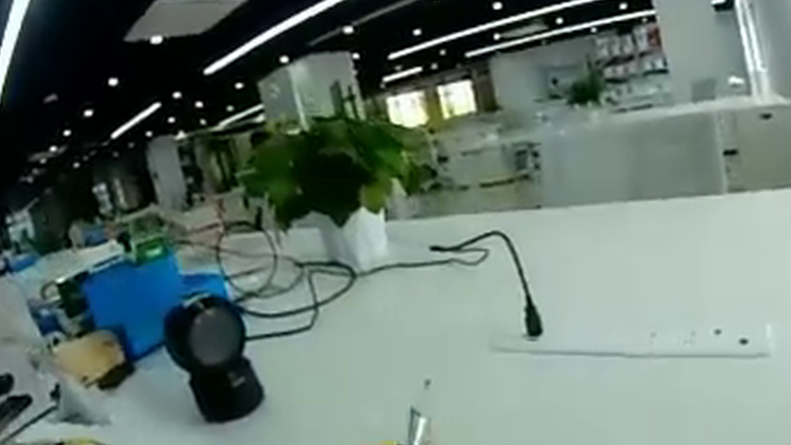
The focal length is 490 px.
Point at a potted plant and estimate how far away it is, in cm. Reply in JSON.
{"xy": [335, 171], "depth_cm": 90.3}
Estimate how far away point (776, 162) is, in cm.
225.5
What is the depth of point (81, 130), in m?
5.204
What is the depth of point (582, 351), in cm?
46.9
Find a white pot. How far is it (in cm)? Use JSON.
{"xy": [360, 245], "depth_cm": 98.4}
